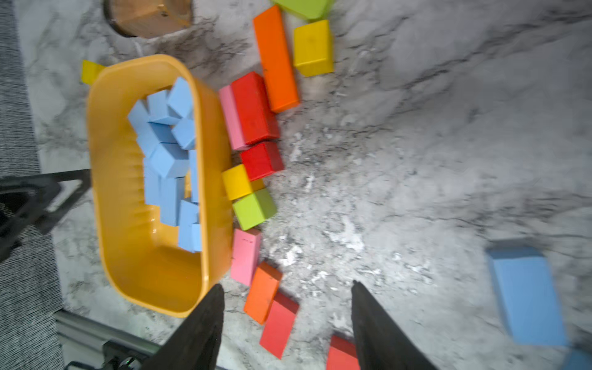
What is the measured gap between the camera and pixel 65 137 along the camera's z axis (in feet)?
1.329

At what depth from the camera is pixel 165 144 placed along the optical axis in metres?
0.255

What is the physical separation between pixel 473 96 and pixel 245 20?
232mm

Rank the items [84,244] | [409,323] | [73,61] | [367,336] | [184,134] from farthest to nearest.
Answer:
[84,244] → [73,61] → [184,134] → [409,323] → [367,336]

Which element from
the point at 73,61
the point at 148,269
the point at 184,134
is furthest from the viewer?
the point at 73,61

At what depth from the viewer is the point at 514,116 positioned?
0.154m

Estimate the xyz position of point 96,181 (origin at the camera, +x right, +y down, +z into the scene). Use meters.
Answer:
(-0.236, 0.003, 0.255)

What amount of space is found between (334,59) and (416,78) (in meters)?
0.074

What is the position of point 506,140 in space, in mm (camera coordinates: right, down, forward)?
(165, -27, 156)

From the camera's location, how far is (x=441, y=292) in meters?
0.181

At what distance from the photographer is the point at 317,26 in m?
0.174

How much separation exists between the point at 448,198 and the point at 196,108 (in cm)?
23.1

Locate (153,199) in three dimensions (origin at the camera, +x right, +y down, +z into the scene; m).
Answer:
(-0.190, 0.027, 0.293)

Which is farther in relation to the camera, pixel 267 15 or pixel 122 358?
pixel 122 358

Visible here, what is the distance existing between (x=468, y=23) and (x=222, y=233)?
277mm

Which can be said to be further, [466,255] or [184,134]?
[184,134]

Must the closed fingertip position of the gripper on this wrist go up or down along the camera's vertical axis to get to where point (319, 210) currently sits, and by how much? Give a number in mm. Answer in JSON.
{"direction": "up", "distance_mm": 20}

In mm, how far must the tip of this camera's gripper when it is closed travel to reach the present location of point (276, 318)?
167

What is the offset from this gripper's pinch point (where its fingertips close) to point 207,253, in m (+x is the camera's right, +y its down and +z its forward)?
(-0.078, 0.016, 0.104)

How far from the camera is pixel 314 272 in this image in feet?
0.740

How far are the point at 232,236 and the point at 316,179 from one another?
0.391ft

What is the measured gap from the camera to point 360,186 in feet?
0.654

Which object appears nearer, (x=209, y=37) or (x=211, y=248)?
(x=211, y=248)

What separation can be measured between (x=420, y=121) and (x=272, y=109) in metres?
0.136

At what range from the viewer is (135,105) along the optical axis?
26.1 centimetres

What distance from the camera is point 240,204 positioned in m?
0.219

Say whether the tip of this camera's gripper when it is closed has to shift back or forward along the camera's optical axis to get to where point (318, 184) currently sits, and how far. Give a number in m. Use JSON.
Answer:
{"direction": "forward", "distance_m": 0.121}
